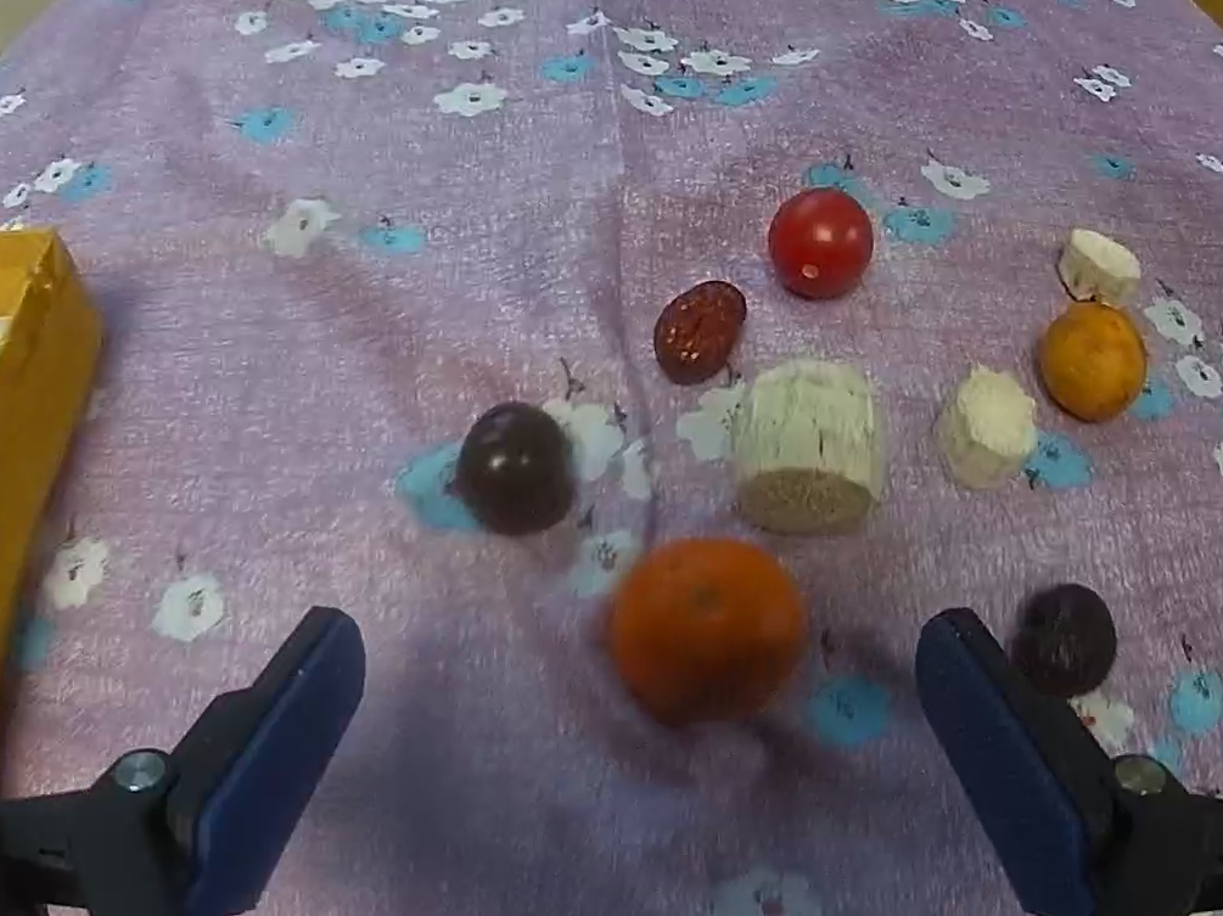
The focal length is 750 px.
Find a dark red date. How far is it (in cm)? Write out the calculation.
Position in the image: (701, 330)
Endpoints: (660, 312), (734, 349)
Size in the image = sqrt((734 - 660)^2 + (349 - 312)^2) = 83 px
True size ≈ 2.0 cm
Distance from the camera = focal length * true size / size in the image = 750 * 2.0 / 83 = 18.1 cm
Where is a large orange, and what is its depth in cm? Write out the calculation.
Position in the image: (707, 628)
Endpoints: (604, 644), (808, 615)
Size in the image = sqrt((808 - 604)^2 + (644 - 615)^2) = 206 px
True size ≈ 3.7 cm
Distance from the camera = focal length * true size / size in the image = 750 * 3.7 / 206 = 13.5 cm
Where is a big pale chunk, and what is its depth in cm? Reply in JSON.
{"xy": [811, 445], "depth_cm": 14.2}
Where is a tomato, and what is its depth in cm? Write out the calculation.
Position in the image: (820, 242)
Endpoints: (820, 187), (820, 299)
Size in the image = 299 - 187 = 112 px
True size ≈ 3.0 cm
Distance from the camera = focal length * true size / size in the image = 750 * 3.0 / 112 = 20.1 cm
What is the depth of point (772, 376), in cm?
15.6
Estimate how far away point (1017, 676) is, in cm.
8.7
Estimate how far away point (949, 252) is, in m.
0.22
